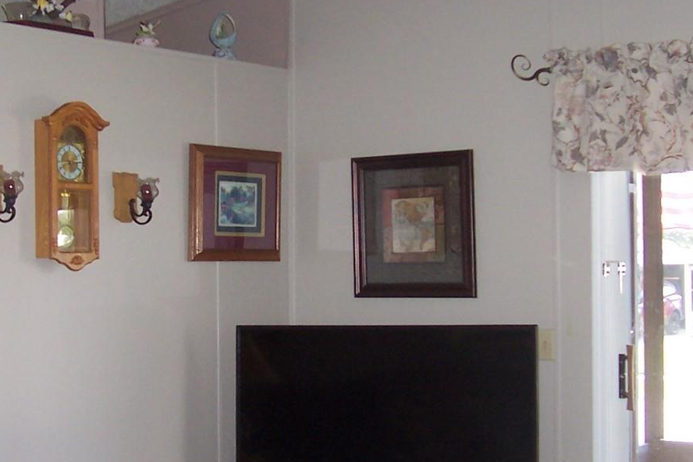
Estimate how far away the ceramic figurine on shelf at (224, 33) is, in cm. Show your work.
Opposite edges: (225, 13), (220, 58)
Real size ≈ 18.4 cm
Size in pixels = √((225 - 220)² + (58 - 13)²) = 45 px
Focal length ≈ 1150 px
Depth = focal length × real size / size in pixels = 1150 × 18.4 / 45 = 470.2 cm
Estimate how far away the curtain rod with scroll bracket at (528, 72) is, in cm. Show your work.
Opposite edges: (509, 64), (551, 75)
Real size ≈ 16.1 cm
Size in pixels = √((551 - 509)² + (75 - 64)²) = 43 px
Depth = focal length × real size / size in pixels = 1150 × 16.1 / 43 = 430.6 cm
